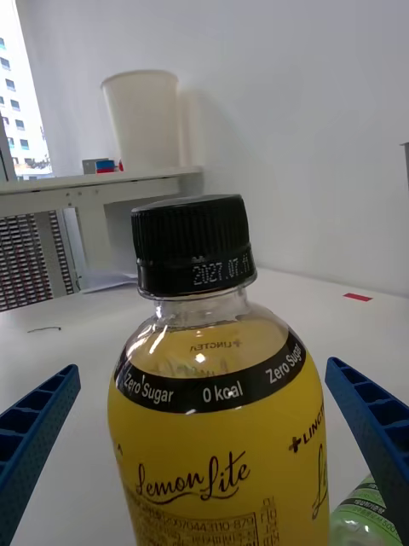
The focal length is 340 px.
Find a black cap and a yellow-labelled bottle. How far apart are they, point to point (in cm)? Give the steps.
Black cap: pixel (204, 243), depth ≈ 7.6 cm
Yellow-labelled bottle: pixel (212, 414), depth ≈ 7.2 cm
Offset in the image plane ≈ 3.7 cm
Depth offset = 7.6 − 7.2 = 0.4 cm
Distance = √(offset in the image plane² + depth offset²) = √(3.7² + 0.4²) = 3.7 cm
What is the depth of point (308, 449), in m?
0.079
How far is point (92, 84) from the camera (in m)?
1.445
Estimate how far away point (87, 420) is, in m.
0.337
